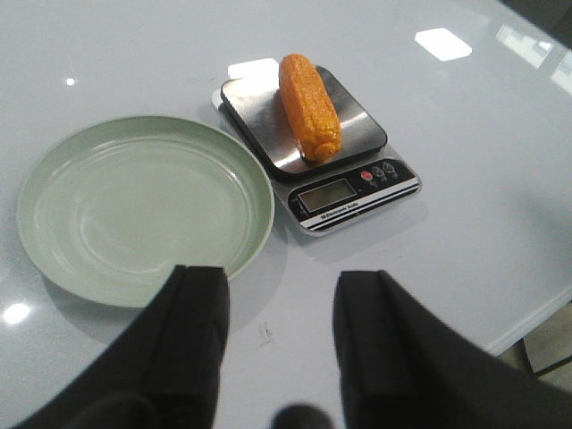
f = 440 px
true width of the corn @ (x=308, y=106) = 4.4 centimetres.
